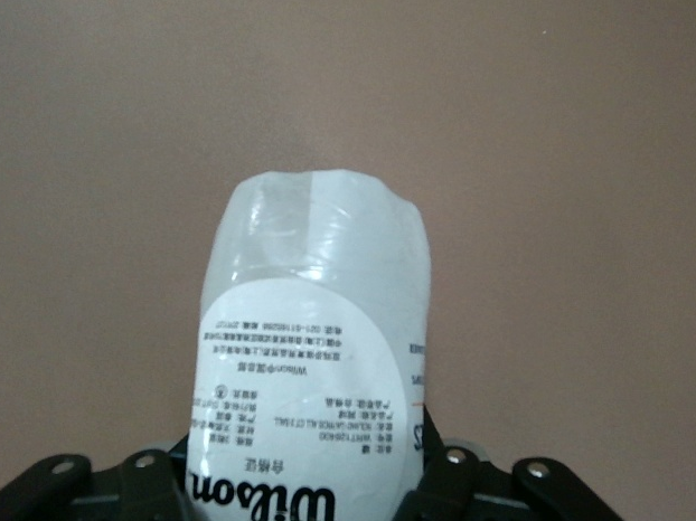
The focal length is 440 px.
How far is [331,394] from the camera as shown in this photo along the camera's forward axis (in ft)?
0.36

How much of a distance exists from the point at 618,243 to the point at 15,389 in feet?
0.90

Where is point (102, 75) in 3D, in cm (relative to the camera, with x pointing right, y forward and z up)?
(-12.7, 22.3, 9.5)

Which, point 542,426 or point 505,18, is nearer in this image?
point 542,426

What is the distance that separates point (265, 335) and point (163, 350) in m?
0.10

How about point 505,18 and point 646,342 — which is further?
point 505,18

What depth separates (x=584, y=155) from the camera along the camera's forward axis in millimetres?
208

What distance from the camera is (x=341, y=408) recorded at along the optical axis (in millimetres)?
109

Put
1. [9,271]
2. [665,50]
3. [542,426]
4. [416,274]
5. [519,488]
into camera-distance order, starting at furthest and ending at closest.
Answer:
[665,50], [9,271], [542,426], [416,274], [519,488]

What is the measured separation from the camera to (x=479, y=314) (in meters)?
0.19

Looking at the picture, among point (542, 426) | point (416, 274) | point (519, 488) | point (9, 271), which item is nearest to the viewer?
point (519, 488)

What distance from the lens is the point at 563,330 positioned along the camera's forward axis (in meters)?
0.19

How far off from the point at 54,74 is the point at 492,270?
24.1 centimetres

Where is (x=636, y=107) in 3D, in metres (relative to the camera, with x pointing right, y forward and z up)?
(0.143, 0.214, 0.076)

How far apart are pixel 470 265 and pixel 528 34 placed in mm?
130

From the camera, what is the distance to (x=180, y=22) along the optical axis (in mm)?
230

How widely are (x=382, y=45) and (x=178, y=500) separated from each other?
0.22 m

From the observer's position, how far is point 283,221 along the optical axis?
0.404 feet

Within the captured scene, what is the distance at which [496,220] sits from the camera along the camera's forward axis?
0.658ft

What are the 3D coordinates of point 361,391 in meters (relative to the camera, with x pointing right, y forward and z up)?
(0.004, 0.111, -0.034)

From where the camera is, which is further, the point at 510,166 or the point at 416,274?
the point at 510,166

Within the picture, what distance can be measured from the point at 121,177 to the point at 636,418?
0.26 metres

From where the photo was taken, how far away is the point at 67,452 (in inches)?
7.03
